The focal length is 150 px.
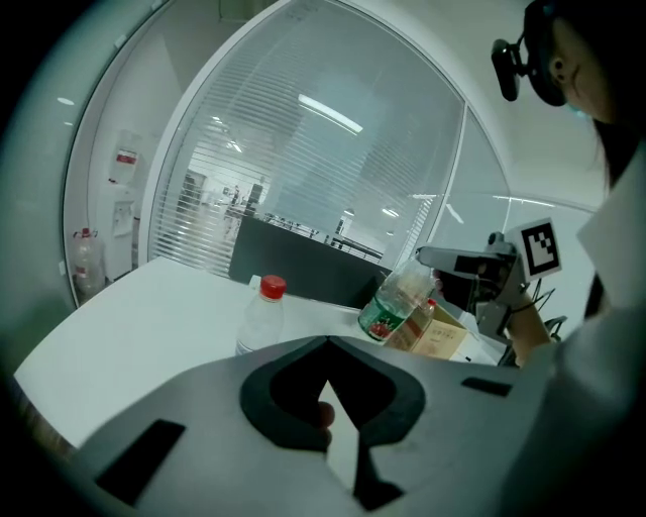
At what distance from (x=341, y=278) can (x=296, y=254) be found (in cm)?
22.1

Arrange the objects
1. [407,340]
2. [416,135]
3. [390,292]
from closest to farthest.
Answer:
[390,292]
[407,340]
[416,135]

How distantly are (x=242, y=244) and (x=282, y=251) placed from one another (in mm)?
143

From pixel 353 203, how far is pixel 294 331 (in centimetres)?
54.7

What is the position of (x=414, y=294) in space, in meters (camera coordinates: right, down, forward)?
(0.126, 0.049, 0.194)

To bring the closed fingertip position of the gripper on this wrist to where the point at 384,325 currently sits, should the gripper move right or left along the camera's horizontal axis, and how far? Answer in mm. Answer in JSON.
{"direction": "right", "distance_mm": 83}

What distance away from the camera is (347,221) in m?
0.650

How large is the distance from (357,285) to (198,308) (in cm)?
60.4

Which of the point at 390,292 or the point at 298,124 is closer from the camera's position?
the point at 390,292

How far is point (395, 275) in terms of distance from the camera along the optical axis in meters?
0.212

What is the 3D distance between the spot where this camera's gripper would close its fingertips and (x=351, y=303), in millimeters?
630

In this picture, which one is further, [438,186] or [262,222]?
[438,186]

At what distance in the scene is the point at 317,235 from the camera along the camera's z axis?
63.5 centimetres

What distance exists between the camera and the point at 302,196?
1.861ft

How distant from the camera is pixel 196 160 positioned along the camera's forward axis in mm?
396

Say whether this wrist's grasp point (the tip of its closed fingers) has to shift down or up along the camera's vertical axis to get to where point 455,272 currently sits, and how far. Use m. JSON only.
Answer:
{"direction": "up", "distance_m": 0.038}

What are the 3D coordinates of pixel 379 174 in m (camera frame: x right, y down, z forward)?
(0.243, -0.384, 0.610)

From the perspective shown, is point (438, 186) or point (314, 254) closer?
point (314, 254)

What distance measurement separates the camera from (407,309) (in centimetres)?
20.0

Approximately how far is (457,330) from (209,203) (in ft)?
3.086

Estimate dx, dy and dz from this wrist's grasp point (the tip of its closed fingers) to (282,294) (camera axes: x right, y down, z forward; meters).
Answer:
(-0.063, -0.008, 0.081)

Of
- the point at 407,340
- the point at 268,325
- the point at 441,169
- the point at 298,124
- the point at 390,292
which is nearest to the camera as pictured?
the point at 268,325

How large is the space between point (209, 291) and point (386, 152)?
0.885 meters

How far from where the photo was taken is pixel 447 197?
70.0 cm

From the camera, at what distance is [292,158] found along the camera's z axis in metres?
0.506

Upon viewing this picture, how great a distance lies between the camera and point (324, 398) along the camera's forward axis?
25.8 cm

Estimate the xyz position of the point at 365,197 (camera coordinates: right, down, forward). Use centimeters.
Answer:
(18.1, -27.5, 63.2)
